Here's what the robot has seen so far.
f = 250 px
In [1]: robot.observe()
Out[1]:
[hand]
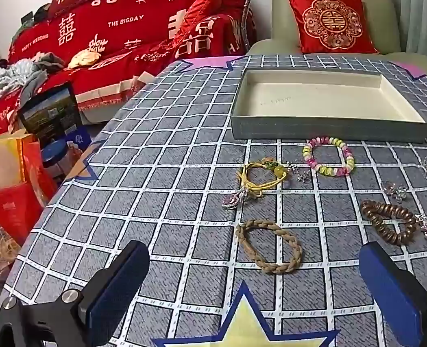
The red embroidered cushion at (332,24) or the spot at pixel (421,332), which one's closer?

The nearer one is the spot at pixel (421,332).

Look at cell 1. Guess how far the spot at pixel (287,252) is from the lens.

I'd estimate 20.0 cm.

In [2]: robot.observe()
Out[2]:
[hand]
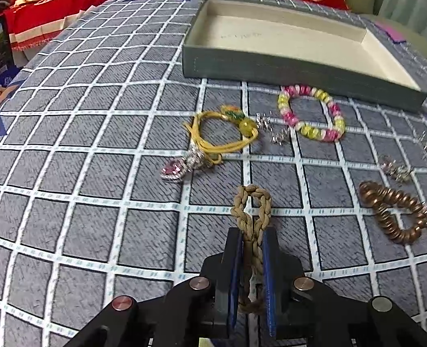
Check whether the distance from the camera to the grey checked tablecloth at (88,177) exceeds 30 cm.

No

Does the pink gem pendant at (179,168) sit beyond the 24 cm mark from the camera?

No

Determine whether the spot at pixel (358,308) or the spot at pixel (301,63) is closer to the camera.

The spot at pixel (358,308), it seems.

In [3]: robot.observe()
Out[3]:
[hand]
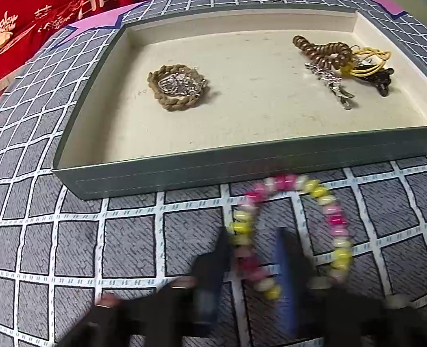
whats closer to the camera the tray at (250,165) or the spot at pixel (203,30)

That would be the tray at (250,165).

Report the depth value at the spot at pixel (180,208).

Depth: 14.4 cm.

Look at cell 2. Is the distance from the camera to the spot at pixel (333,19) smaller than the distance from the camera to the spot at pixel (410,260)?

No

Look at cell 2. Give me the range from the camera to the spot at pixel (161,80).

22.9 cm or so.

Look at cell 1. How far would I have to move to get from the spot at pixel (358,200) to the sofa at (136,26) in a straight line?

184.8 cm or so.

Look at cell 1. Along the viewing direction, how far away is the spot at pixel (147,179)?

I'd say 30.6 cm.

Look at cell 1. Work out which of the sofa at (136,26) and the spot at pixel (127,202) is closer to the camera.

the spot at pixel (127,202)

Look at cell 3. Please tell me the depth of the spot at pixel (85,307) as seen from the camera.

The depth is 11.6 cm.

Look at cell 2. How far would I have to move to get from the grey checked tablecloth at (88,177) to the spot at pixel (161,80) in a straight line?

About 11.9 cm.

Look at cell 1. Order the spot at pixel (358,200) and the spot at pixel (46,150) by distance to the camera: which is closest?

The spot at pixel (358,200) is the nearer one.

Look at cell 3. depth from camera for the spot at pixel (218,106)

Somewhere near 18.4 cm.

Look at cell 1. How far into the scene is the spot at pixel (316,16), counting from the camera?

99.3 cm or so.

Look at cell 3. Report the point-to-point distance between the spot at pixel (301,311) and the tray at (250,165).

Close to 8.1 cm.

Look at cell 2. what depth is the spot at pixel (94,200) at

Approximately 15.4 cm.

